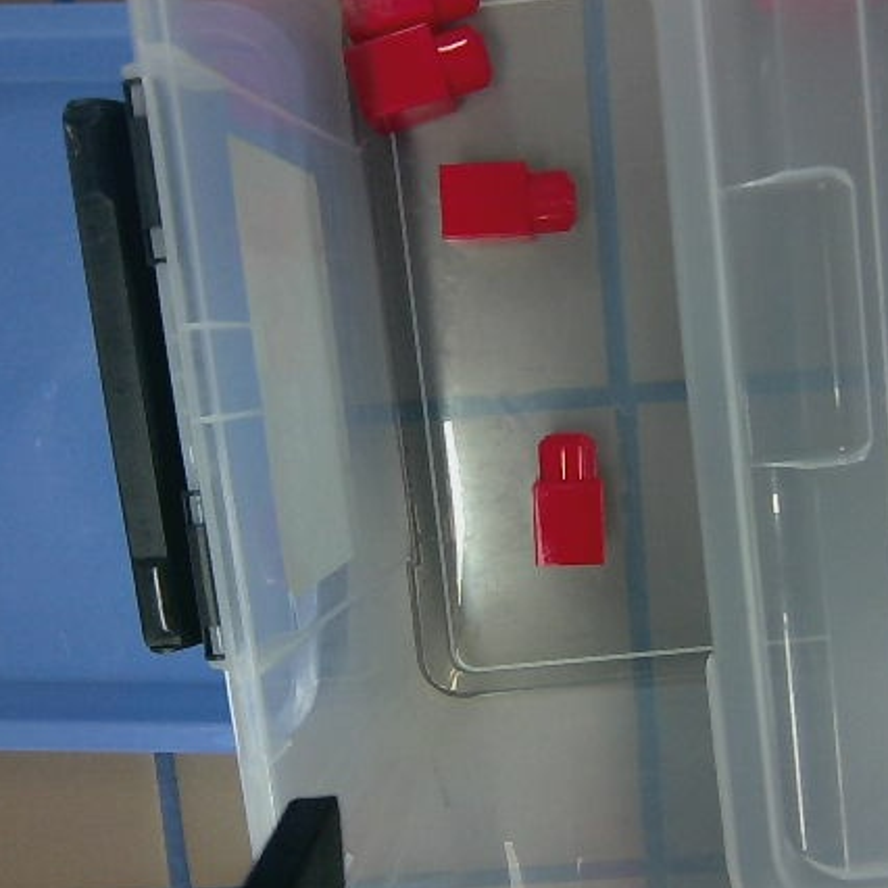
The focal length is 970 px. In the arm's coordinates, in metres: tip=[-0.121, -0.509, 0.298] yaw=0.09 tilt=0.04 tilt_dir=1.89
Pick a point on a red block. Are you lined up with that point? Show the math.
Red block: pixel (565, 495)
Spot straight below the gripper: (594, 550)
Error right in the picture ≈ -0.012 m
Error up in the picture ≈ 0.024 m
Picture right, in the arm's axes = (cos(yaw), sin(yaw)) = (cos(0.09), sin(0.09)) = (0.996, 0.090)
Picture up, in the arm's axes = (-sin(yaw), cos(yaw)) = (-0.090, 0.996)
Move = error right * picture right + error up * picture up = -0.012 * (0.996, 0.090) + 0.024 * (-0.090, 0.996) = (-0.014, 0.023) m
Target = tip + move = (-0.121, -0.509) + (-0.014, 0.023) = (-0.135, -0.486) m
Distance to move = sqrt((-0.014)^2 + 0.023^2) = 0.027 m
Lined up (within 0.02 m)? 0.027 >= 0.02, so no
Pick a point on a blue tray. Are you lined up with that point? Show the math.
Blue tray: pixel (15, 649)
Spot straight below the gripper: (594, 550)
Error right in the picture ≈ -0.285 m
Error up in the picture ≈ -0.052 m
Picture right, in the arm's axes = (cos(yaw), sin(yaw)) = (cos(0.09), sin(0.09)) = (0.996, 0.090)
Picture up, in the arm's axes = (-sin(yaw), cos(yaw)) = (-0.090, 0.996)
Move = error right * picture right + error up * picture up = -0.285 * (0.996, 0.090) + (-0.052) * (-0.090, 0.996) = (-0.279, -0.077) m
Target = tip + move = (-0.121, -0.509) + (-0.279, -0.077) = (-0.400, -0.586) m
Distance to move = sqrt((-0.279)^2 + (-0.077)^2) = 0.289 m
Lined up (within 0.02 m)? 0.289 >= 0.02, so no
